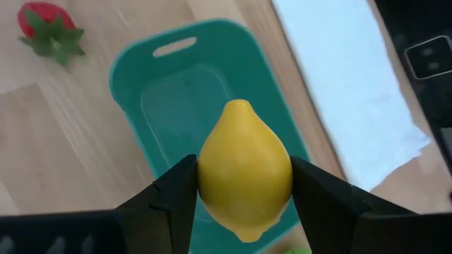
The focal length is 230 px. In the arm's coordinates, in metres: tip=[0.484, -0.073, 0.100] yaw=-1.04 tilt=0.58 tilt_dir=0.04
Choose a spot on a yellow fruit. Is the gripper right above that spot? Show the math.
Yellow fruit: pixel (244, 161)
Where the gripper would land: (248, 169)
Offset right in the picture: about -0.008 m
Offset up in the picture: about 0.004 m
Picture right, in the arm's axes = (cos(yaw), sin(yaw)) = (cos(-1.04), sin(-1.04)) = (0.506, -0.862)
Picture up, in the arm's axes = (-sin(yaw), cos(yaw)) = (0.862, 0.506)
Move = offset right * picture right + offset up * picture up = -0.008 * (0.506, -0.862) + 0.004 * (0.862, 0.506) = (-0.001, 0.009) m
New position = tip + move = (0.484, -0.073) + (-0.001, 0.009) = (0.483, -0.064) m
Distance to move = sqrt((-0.001)^2 + 0.009^2) = 0.009 m
Lined up (within 0.02 m)? 0.009 < 0.02, so yes
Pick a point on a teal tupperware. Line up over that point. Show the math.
Teal tupperware: pixel (173, 88)
Where the gripper would land: (248, 169)
Offset right in the picture: about -0.032 m
Offset up in the picture: about 0.068 m
Picture right, in the arm's axes = (cos(yaw), sin(yaw)) = (cos(-1.04), sin(-1.04)) = (0.506, -0.862)
Picture up, in the arm's axes = (-sin(yaw), cos(yaw)) = (0.862, 0.506)
Move = offset right * picture right + offset up * picture up = -0.032 * (0.506, -0.862) + 0.068 * (0.862, 0.506) = (0.042, 0.062) m
New position = tip + move = (0.484, -0.073) + (0.042, 0.062) = (0.526, -0.011) m
Distance to move = sqrt(0.042^2 + 0.062^2) = 0.075 m
Lined up before the move (within 0.02 m)? 0.075 >= 0.02, so no
